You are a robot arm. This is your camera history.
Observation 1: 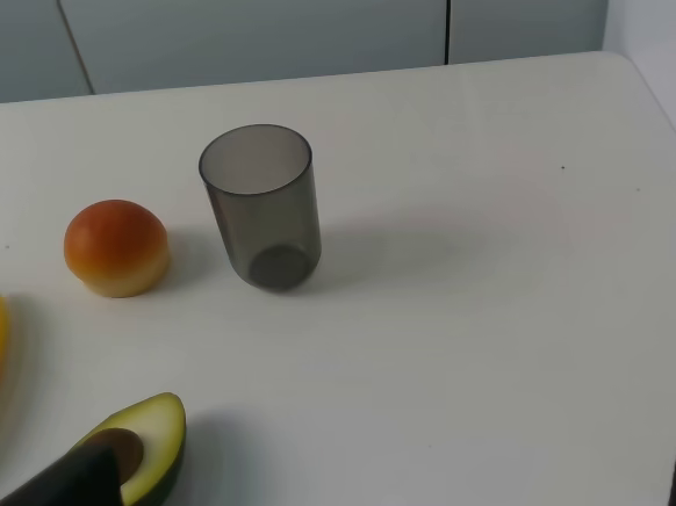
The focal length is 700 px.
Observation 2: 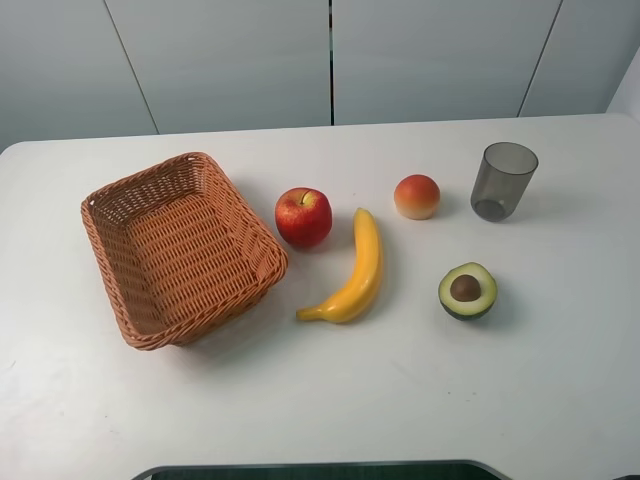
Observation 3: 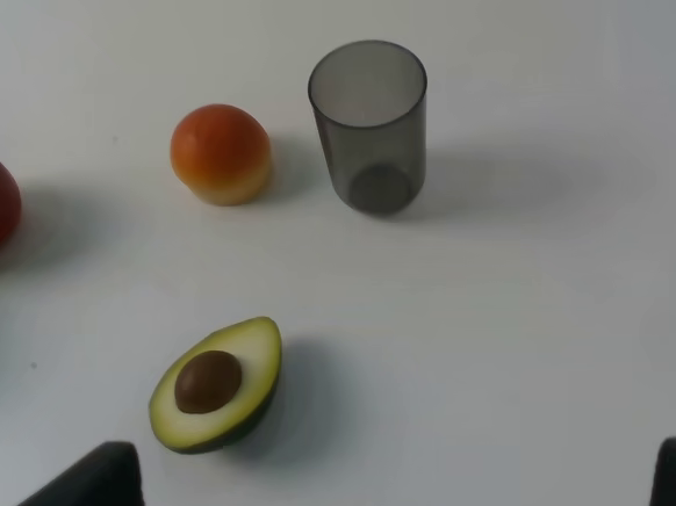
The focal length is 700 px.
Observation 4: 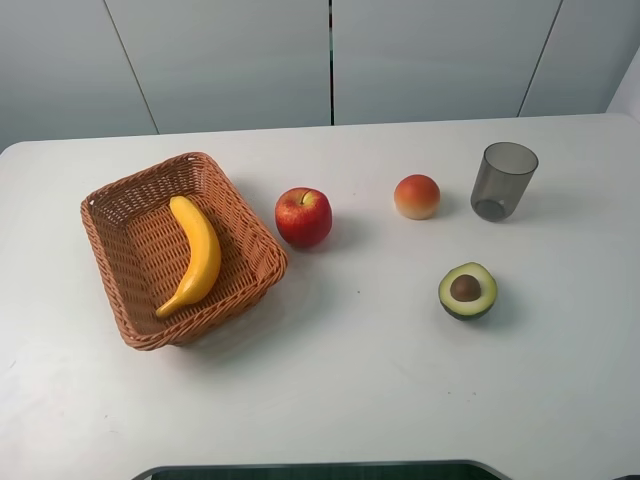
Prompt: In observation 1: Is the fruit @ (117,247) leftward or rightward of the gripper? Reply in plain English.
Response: Left.

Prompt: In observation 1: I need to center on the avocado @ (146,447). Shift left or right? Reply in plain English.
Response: For the avocado @ (146,447), it's left.

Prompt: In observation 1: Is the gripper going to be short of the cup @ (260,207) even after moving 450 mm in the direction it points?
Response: No

